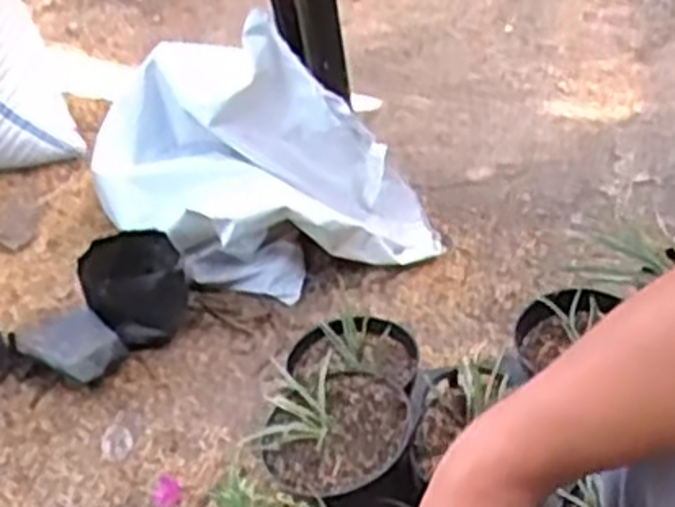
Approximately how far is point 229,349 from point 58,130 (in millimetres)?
535

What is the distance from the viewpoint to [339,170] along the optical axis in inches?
44.22

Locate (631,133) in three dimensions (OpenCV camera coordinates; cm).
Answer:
(40.5, -16.5, 128.4)

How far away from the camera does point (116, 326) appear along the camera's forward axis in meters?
1.041

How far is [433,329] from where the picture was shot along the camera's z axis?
1.045 meters

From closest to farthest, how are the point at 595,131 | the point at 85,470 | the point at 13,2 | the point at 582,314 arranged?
the point at 582,314 < the point at 85,470 < the point at 595,131 < the point at 13,2

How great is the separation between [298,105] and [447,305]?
283 millimetres

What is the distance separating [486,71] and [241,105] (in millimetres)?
541

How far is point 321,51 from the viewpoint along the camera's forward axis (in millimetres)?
1124

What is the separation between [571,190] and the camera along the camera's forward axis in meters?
1.202

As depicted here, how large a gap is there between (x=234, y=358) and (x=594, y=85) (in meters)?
0.704

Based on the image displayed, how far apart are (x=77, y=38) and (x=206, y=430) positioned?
3.758 feet

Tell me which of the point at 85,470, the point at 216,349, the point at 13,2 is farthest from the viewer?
the point at 13,2

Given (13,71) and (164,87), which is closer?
(164,87)

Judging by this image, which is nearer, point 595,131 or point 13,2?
point 595,131

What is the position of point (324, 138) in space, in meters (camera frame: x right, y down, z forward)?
(-0.014, -0.134, 1.104)

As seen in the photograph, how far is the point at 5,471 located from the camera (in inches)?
38.65

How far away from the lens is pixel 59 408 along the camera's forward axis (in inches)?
40.78

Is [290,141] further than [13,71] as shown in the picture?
No

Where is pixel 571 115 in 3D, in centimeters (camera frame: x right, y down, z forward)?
(33.7, -19.9, 135.1)

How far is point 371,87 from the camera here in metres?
1.505

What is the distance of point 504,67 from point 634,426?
46.68 inches

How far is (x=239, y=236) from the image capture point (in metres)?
1.089
